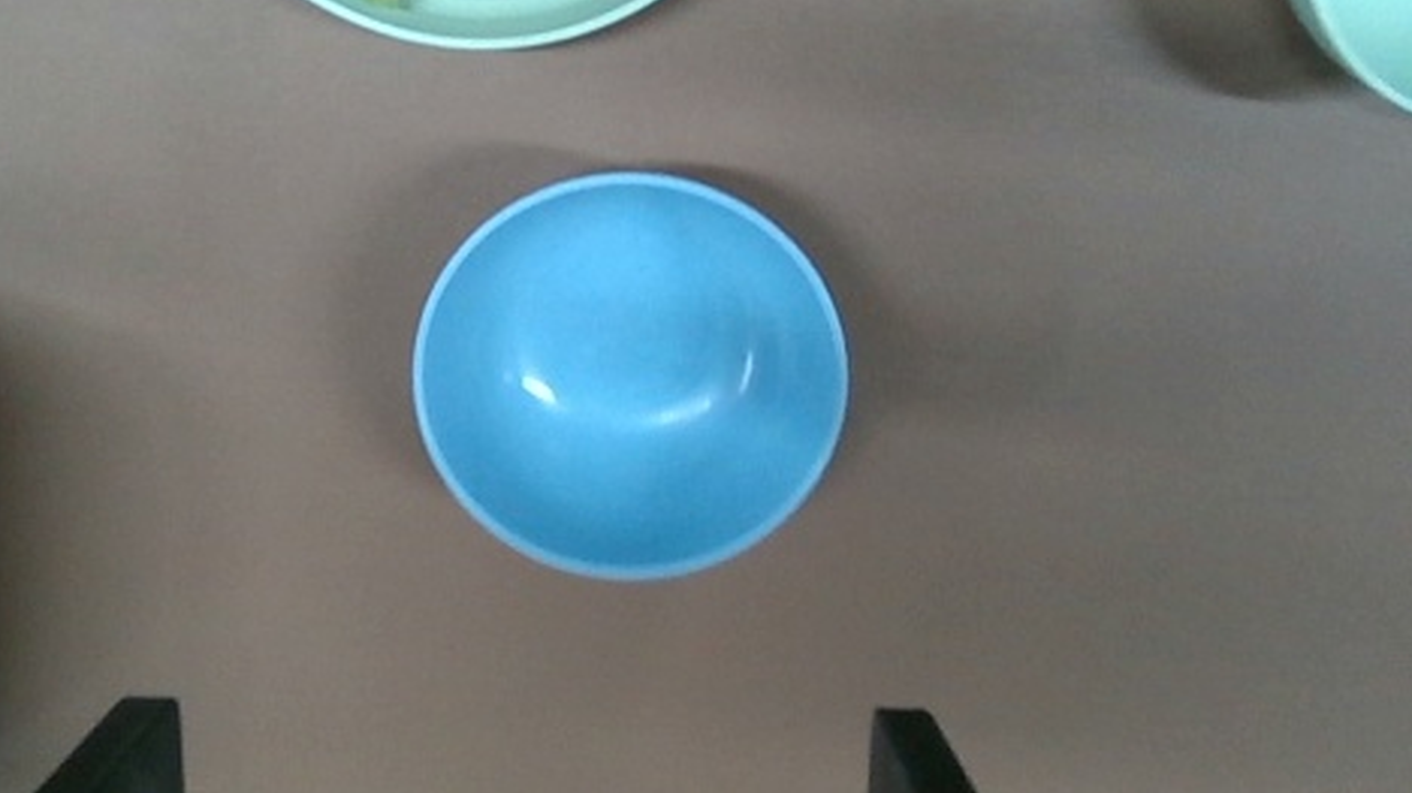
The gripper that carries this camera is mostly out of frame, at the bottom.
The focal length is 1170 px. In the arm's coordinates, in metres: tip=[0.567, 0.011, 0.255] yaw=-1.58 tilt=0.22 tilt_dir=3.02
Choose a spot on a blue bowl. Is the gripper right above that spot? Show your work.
Blue bowl: at (629, 339)
Where the gripper would land: (587, 294)
Gap right in the image ≈ 0.013 m
Gap up in the image ≈ -0.017 m
Image right, in the arm's axes = (cos(yaw), sin(yaw)) = (cos(-1.58), sin(-1.58)) = (-0.009, -1.000)
Image up, in the arm's axes = (-sin(yaw), cos(yaw)) = (1.000, -0.009)
Move = gap right × image right + gap up × image up = 0.013 × (-0.009, -1.000) + (-0.017) × (1.000, -0.009) = (-0.017, -0.013) m
Target = tip + move = (0.567, 0.011) + (-0.017, -0.013) = (0.550, -0.002) m
Length of the move = √((-0.017)² + (-0.013)²) = 0.021 m
Lined up (within 0.02 m)? 0.021 ≥ 0.02, so no
